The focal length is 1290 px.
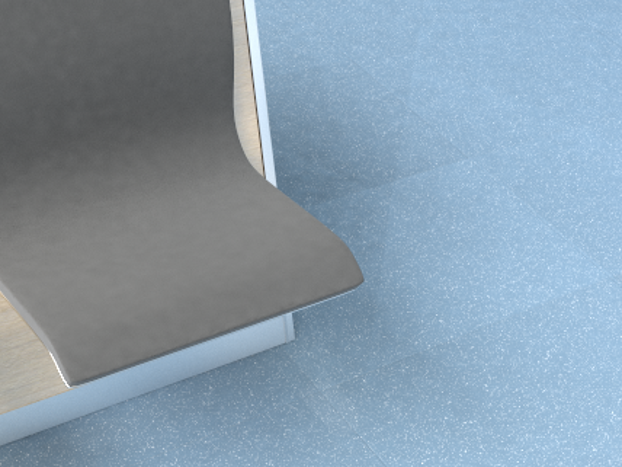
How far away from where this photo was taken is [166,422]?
2.24 meters

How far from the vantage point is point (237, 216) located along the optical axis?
6.81ft

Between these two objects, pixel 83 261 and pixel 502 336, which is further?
pixel 502 336

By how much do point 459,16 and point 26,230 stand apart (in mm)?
1860

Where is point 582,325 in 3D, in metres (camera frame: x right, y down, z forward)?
(0.54, 0.18, 2.56)

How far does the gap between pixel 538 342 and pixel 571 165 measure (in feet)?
2.18

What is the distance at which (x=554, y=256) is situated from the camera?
2.73 metres

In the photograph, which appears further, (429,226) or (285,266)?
(429,226)

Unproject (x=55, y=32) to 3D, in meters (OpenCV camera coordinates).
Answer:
(-0.38, -0.30, 1.98)

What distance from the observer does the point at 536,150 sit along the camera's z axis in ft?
10.0

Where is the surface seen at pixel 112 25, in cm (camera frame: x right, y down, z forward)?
(-30, -31, 203)

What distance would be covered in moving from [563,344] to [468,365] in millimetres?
213

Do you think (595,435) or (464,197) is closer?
(595,435)

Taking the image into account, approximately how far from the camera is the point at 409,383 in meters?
2.37

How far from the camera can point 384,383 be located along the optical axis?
93.3 inches

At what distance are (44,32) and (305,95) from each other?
4.10 feet

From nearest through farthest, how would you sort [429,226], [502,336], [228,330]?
[228,330], [502,336], [429,226]

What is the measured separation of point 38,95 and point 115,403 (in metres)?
0.58

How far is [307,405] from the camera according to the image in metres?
2.31

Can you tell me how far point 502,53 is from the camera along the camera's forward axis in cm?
342

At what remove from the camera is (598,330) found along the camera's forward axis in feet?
8.35

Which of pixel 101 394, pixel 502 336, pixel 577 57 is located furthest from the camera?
pixel 577 57

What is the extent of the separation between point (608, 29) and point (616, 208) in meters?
0.87
